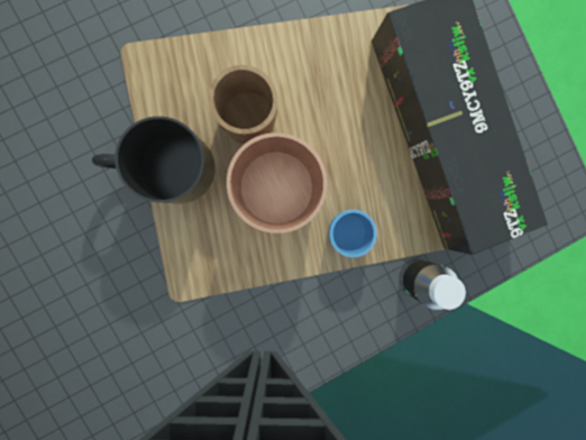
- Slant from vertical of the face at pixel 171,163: 90 degrees
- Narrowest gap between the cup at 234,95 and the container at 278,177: 0.6 centimetres
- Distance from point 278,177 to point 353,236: 10.3 centimetres
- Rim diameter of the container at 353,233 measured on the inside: 4.3 centimetres
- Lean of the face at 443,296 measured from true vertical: 89 degrees
